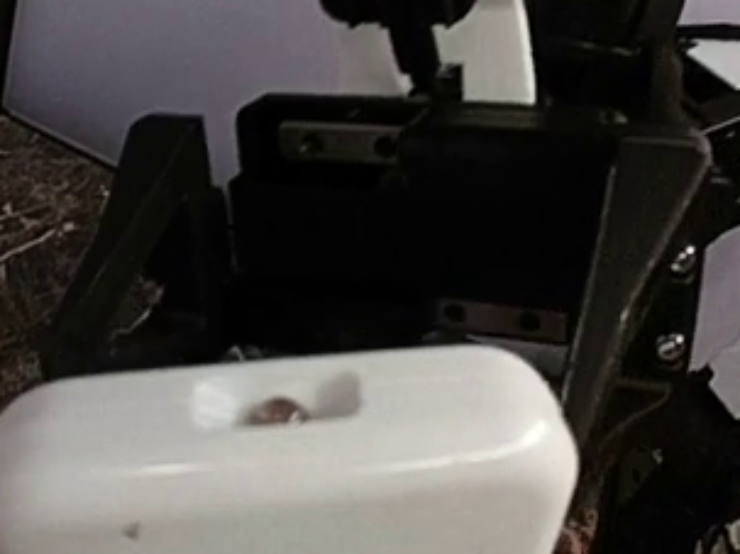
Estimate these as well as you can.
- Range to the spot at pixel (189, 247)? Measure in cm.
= 20.7
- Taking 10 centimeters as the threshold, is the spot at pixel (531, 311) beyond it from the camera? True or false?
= True
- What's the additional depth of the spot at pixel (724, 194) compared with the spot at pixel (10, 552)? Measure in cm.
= 22.2
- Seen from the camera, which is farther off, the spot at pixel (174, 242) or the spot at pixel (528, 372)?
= spot at pixel (174, 242)
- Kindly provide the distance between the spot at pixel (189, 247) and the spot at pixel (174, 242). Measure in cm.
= 0.4
